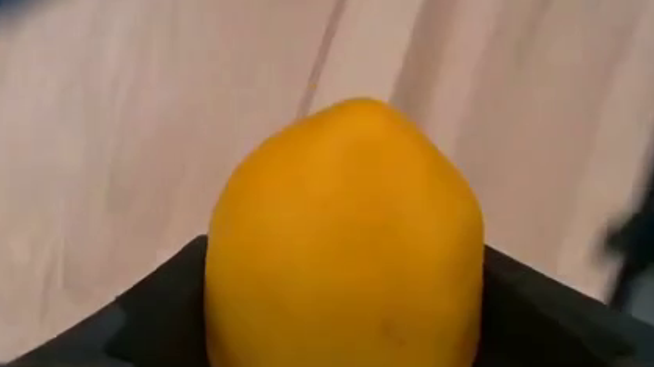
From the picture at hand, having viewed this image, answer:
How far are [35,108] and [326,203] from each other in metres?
0.203

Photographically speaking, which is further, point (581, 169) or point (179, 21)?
point (581, 169)

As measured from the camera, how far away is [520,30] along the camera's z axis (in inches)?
11.95

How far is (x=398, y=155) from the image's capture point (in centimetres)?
8.4

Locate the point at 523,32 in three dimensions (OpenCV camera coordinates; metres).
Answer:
(0.114, -0.089, 0.304)

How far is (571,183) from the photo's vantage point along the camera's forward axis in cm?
32.4

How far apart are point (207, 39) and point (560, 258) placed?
24.8cm

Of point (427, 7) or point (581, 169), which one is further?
point (581, 169)

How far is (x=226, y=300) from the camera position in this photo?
0.082 m

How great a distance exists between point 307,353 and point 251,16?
210 mm

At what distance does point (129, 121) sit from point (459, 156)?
0.596 ft

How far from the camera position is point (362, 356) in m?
0.079

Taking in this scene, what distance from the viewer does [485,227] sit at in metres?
0.307

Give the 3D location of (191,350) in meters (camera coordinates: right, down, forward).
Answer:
(-0.022, 0.027, 0.080)

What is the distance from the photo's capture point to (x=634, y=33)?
0.329 meters

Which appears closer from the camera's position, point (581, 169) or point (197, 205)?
point (197, 205)

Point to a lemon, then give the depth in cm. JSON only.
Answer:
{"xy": [340, 270], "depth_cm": 7.8}

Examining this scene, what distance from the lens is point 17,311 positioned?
0.754 ft
